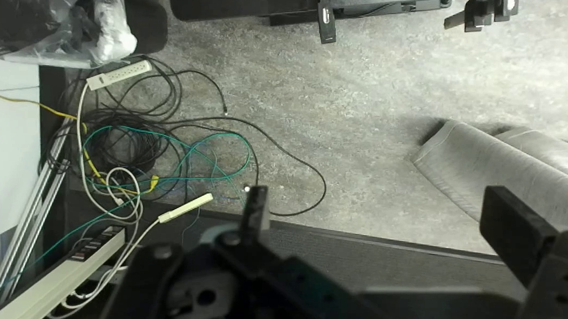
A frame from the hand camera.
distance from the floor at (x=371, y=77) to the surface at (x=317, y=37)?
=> 0.27 metres.
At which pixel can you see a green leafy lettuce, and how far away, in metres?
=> No green leafy lettuce in this image.
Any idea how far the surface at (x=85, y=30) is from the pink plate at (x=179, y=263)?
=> Pink plate not visible.
